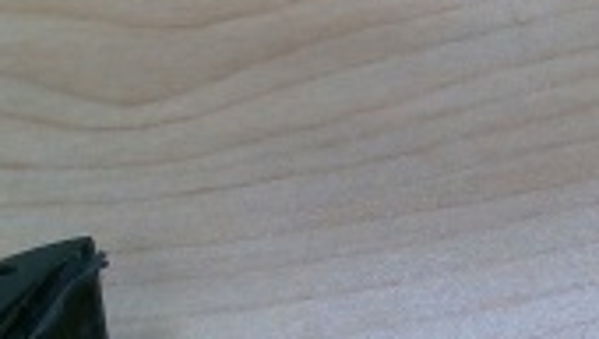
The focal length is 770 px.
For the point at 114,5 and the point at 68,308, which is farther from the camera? The point at 114,5, by depth.
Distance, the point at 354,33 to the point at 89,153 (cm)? It comes to 4.4 centimetres.
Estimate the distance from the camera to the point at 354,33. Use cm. About 12.4 centimetres.
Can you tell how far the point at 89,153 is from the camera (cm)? The camera is 11.9 centimetres from the point at 89,153.
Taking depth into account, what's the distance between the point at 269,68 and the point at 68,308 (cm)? Estimated: 5.5 centimetres.
